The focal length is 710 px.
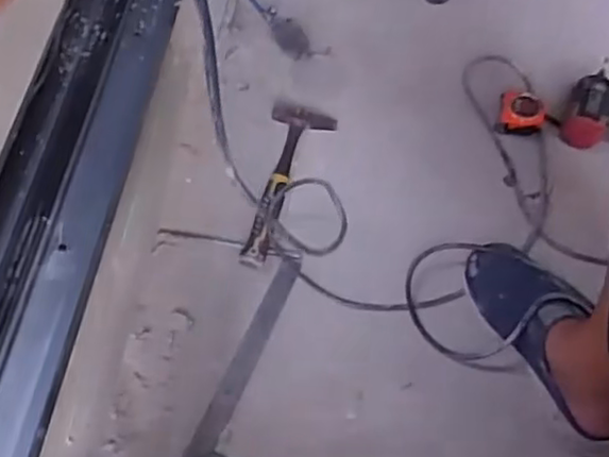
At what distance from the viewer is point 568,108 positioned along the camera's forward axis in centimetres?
99.6

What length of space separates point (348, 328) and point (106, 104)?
39.3 centimetres

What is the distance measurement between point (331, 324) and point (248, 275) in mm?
122

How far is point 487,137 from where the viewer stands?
1015mm

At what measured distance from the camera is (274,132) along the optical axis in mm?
1012

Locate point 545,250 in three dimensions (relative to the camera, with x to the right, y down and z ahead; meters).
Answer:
(0.319, 0.029, 0.941)

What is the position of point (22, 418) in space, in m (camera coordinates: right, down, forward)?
(-0.226, 0.152, 0.571)

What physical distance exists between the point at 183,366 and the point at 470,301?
36.5 centimetres

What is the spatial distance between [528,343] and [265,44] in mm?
563

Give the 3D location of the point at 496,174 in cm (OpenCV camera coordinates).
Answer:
(26.7, -7.5, 98.9)

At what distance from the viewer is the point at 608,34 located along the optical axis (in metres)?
1.05

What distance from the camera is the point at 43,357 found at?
1.946 feet

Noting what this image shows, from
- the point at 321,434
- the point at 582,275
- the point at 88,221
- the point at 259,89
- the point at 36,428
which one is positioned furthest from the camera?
the point at 259,89

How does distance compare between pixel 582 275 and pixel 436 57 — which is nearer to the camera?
pixel 582 275

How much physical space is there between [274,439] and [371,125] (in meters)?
0.45

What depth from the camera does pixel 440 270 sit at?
919 millimetres

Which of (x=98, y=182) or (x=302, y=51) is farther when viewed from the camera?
(x=302, y=51)

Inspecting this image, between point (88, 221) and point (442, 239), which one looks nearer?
point (88, 221)

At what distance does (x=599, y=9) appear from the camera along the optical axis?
42.63 inches

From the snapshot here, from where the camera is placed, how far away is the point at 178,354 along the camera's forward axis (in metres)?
0.87

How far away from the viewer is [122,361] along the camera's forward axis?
2.812ft

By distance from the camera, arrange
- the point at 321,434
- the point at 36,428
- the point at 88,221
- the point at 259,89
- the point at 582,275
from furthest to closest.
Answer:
the point at 259,89
the point at 582,275
the point at 321,434
the point at 88,221
the point at 36,428

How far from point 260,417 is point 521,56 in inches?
25.53
